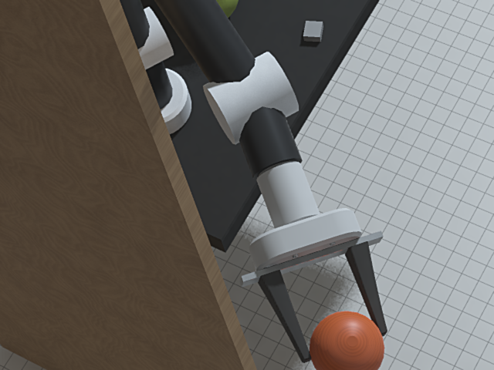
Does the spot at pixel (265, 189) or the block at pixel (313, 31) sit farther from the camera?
the block at pixel (313, 31)
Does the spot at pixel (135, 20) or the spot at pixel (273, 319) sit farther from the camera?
the spot at pixel (273, 319)
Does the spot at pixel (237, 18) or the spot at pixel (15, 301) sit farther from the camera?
the spot at pixel (15, 301)
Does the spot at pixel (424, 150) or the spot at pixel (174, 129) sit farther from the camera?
the spot at pixel (424, 150)
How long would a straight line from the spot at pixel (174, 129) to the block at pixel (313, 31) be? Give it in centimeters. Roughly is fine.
20 centimeters
